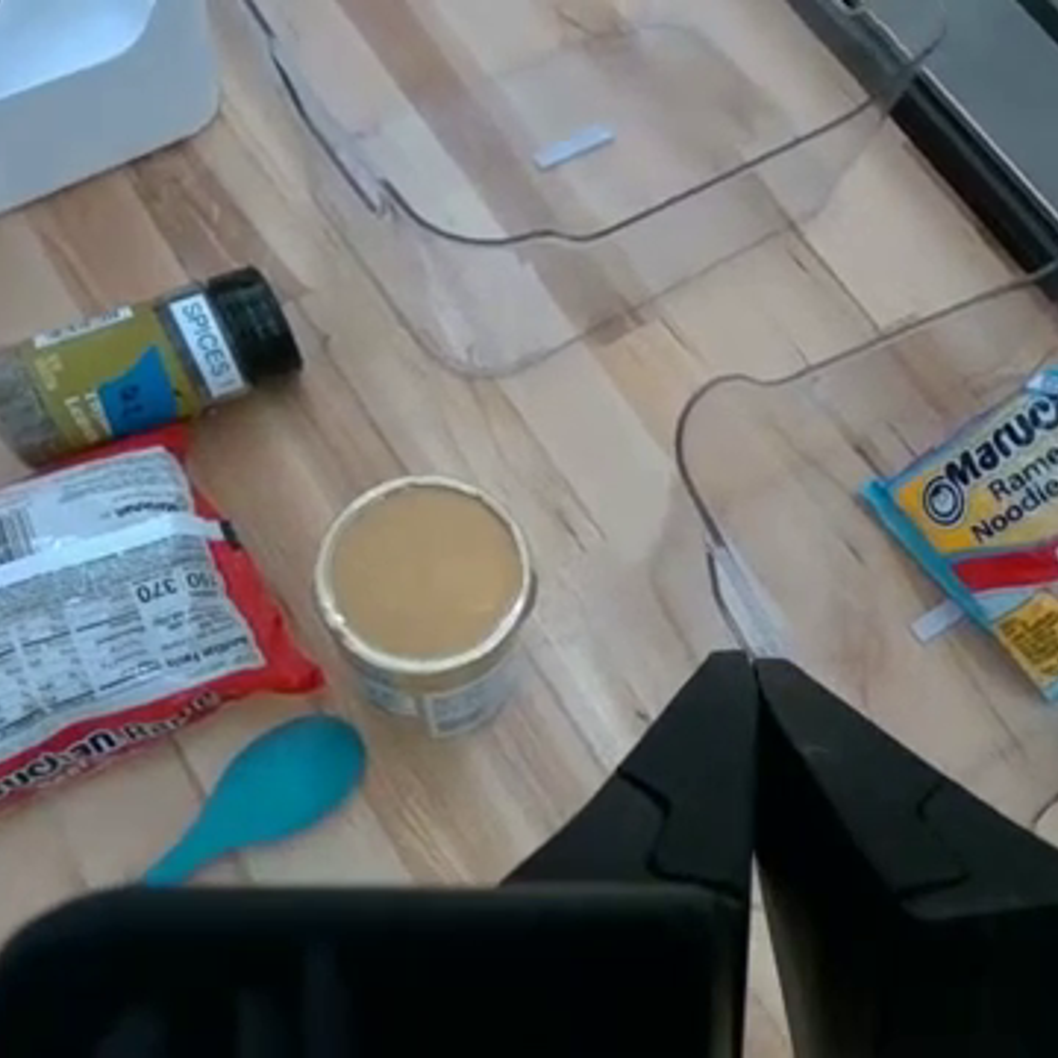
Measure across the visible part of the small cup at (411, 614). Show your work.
Real span ~ 5.4 cm
Endpoints: (346, 648), (527, 557)
Span in the image = sqrt((527 - 346)**2 + (648 - 557)**2) = 203 px
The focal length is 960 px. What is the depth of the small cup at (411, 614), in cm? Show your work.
Distance = focal length * real span / span in the image = 960 * 5.4 / 203 = 25.5 cm
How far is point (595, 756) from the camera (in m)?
0.364
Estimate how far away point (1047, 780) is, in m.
0.397
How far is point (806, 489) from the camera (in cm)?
42.6
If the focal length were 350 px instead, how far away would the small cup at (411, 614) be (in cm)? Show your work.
Distance = focal length * real span / span in the image = 350 * 5.4 / 203 = 9.3 cm
